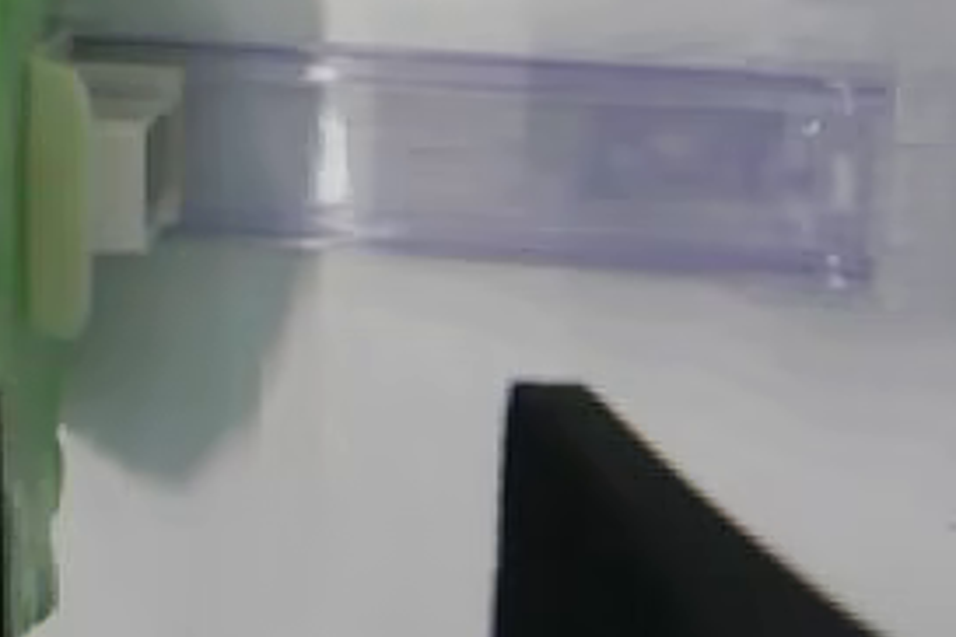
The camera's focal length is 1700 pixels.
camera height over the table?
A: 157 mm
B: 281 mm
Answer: B: 281 mm
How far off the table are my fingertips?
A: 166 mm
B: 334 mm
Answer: A: 166 mm
